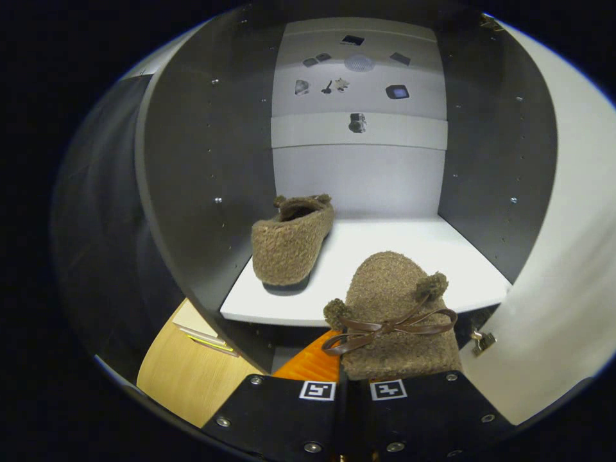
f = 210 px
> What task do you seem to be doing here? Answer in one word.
Tidying
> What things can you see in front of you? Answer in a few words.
Two brown slippers, white shelf, dark cabinet sides, gripper with markers
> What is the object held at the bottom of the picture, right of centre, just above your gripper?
It is a fuzzy brown slipper with a ribbon bow and pom-poms.
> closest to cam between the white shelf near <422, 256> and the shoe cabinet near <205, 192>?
the shoe cabinet
